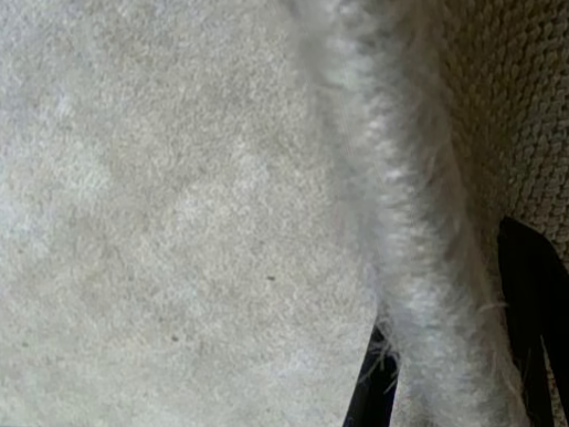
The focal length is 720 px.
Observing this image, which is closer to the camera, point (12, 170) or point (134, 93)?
point (134, 93)

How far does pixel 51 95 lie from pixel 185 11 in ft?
0.33

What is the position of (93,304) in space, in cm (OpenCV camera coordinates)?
(-12.0, 5.9, 47.3)

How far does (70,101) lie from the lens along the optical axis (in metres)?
0.39

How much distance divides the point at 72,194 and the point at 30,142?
34 mm

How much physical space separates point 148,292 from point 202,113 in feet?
0.45

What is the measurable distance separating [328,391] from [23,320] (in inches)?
9.02

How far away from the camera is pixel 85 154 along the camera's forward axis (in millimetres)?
403

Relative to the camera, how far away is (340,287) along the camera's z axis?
36.9 cm

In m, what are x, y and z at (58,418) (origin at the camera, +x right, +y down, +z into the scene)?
(-0.175, 0.161, 0.576)

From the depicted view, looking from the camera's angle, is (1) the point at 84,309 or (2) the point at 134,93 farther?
(1) the point at 84,309

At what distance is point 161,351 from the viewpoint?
1.538ft

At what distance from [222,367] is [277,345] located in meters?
0.05

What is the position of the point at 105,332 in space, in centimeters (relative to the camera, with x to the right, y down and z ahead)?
(-11.5, 7.9, 48.4)

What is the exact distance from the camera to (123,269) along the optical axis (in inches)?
17.33

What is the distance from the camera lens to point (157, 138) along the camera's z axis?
374 millimetres

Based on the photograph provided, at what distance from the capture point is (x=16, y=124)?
1.360 ft

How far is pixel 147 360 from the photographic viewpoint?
480 mm

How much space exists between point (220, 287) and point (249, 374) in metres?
0.07

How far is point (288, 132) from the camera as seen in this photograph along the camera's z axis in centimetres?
33.4
